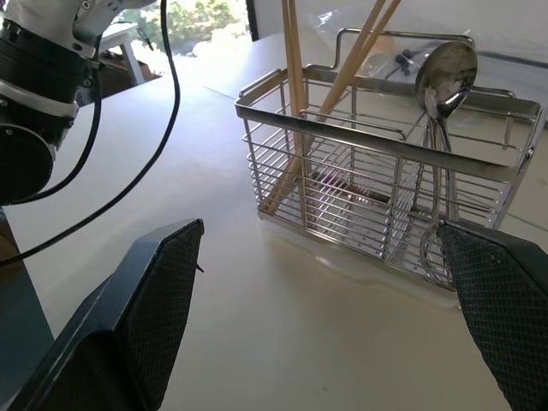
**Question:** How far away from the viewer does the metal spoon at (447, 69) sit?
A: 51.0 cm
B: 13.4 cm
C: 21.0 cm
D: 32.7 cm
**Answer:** C: 21.0 cm

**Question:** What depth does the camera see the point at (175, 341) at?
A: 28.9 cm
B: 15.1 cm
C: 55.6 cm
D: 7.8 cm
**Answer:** D: 7.8 cm

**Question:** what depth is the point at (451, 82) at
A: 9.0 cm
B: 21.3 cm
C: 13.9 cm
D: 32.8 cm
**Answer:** B: 21.3 cm

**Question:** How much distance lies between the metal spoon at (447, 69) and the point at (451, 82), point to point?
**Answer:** 0.9 cm

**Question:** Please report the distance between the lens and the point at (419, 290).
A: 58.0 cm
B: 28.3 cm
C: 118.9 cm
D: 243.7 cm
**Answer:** B: 28.3 cm

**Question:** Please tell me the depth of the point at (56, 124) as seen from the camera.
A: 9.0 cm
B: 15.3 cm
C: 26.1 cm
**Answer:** C: 26.1 cm

